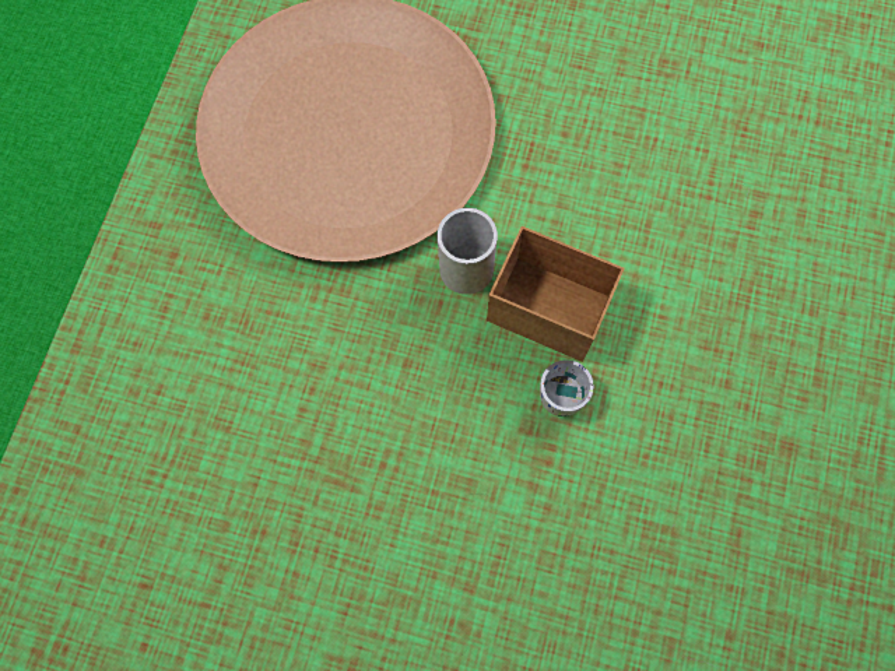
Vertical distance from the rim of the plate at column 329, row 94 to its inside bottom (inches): 0.7
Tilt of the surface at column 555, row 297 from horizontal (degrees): 0
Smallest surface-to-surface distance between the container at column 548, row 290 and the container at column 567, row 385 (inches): 0.5
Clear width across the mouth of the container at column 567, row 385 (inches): 1.5
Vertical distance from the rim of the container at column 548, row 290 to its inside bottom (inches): 2.6
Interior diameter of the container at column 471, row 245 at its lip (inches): 1.7
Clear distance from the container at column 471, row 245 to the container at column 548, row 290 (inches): 0.5
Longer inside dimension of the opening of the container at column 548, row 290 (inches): 3.3
